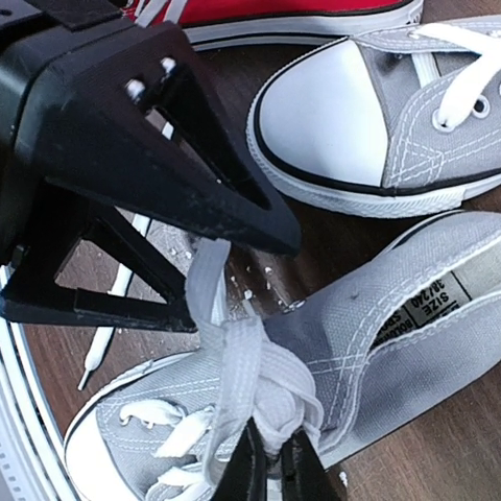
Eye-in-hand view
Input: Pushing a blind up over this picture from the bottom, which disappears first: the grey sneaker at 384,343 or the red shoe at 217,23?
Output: The grey sneaker.
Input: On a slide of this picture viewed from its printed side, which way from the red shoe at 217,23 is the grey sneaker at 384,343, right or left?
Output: Right.
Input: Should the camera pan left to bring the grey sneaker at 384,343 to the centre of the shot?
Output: No.
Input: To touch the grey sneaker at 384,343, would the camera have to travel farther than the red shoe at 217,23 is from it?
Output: No.
